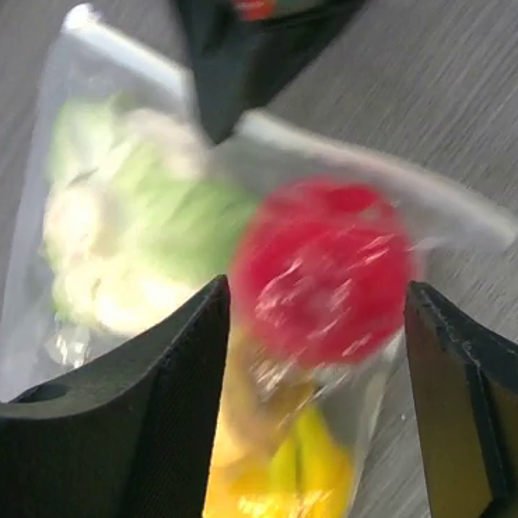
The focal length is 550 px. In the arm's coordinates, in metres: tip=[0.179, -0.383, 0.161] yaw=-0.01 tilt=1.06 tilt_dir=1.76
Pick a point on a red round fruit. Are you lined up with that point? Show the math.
Red round fruit: pixel (324, 262)
Going straight down, the gripper lands at: (363, 295)
Gap right in the image ≈ -0.012 m
Gap up in the image ≈ 0.011 m
Image right, in the arm's axes = (cos(yaw), sin(yaw)) = (cos(-0.01), sin(-0.01)) = (1.000, -0.010)
Image up, in the arm's axes = (-sin(yaw), cos(yaw)) = (0.010, 1.000)
Move = gap right · image right + gap up · image up = -0.012 · (1.000, -0.010) + 0.011 · (0.010, 1.000) = (-0.012, 0.011) m
Target = tip + move = (0.179, -0.383) + (-0.012, 0.011) = (0.167, -0.372) m
Distance to move = √((-0.012)² + 0.011²) = 0.016 m
Lined up (within 0.02 m)? 0.016 < 0.02, so yes
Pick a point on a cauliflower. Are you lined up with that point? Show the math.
Cauliflower: pixel (132, 216)
Going straight down, the gripper lands at: (363, 295)
Gap right in the image ≈ -0.115 m
Gap up in the image ≈ 0.037 m
Image right, in the arm's axes = (cos(yaw), sin(yaw)) = (cos(-0.01), sin(-0.01)) = (1.000, -0.010)
Image up, in the arm's axes = (-sin(yaw), cos(yaw)) = (0.010, 1.000)
Move = gap right · image right + gap up · image up = -0.115 · (1.000, -0.010) + 0.037 · (0.010, 1.000) = (-0.115, 0.038) m
Target = tip + move = (0.179, -0.383) + (-0.115, 0.038) = (0.064, -0.345) m
Distance to move = √((-0.115)² + 0.038²) = 0.121 m
Lined up (within 0.02 m)? 0.121 ≥ 0.02, so no
